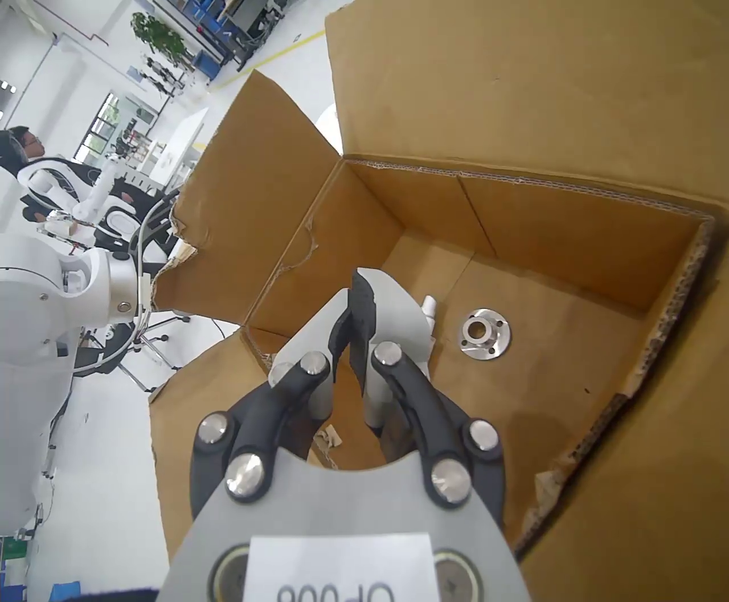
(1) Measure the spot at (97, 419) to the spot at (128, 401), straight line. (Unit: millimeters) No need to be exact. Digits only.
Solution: 835
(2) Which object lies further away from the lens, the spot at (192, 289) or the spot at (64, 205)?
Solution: spot at (64, 205)
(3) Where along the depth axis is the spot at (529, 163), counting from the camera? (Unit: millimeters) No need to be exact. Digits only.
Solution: 169
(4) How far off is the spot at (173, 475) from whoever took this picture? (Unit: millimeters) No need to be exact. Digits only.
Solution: 200
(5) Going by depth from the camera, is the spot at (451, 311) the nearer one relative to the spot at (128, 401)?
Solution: yep
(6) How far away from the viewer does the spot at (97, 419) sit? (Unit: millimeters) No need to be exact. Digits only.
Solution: 2723
